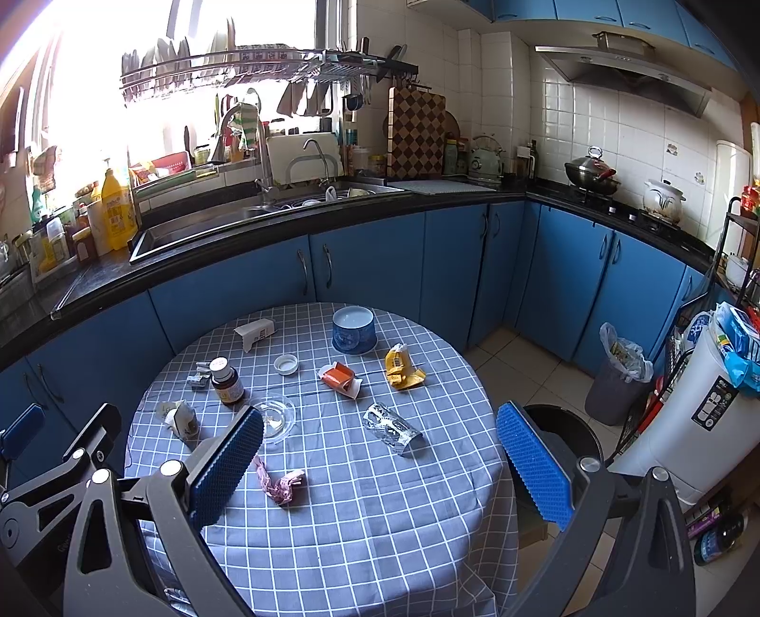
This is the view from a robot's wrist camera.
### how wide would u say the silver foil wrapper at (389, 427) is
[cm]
4 centimeters

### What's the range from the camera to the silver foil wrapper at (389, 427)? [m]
0.35 meters

